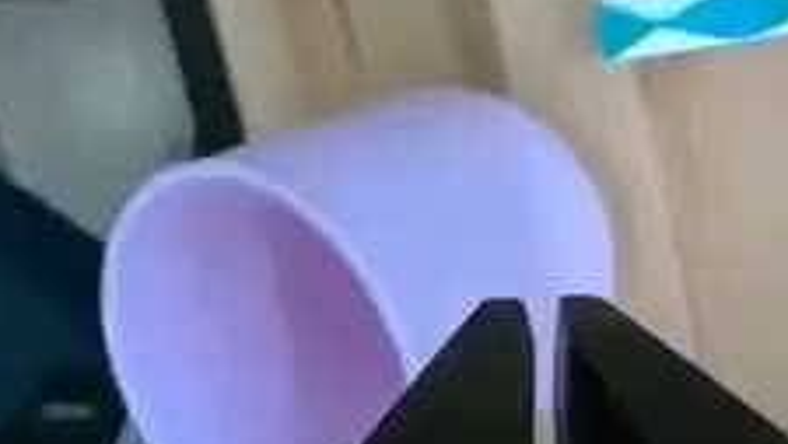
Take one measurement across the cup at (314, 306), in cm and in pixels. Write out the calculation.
Actual size ≈ 11.7 cm
Edge pixels: (126, 400), (588, 172)
Size in the image = sqrt((588 - 126)^2 + (400 - 172)^2) = 515 px
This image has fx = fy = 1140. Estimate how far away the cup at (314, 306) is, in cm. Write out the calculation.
Distance = focal length * actual size / size in the image = 1140 * 11.7 / 515 = 25.9 cm
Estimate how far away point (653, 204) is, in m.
0.265
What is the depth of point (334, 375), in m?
0.282
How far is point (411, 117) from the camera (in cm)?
26.2
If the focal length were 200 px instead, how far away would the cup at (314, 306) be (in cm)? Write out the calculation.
Distance = focal length * actual size / size in the image = 200 * 11.7 / 515 = 4.5 cm
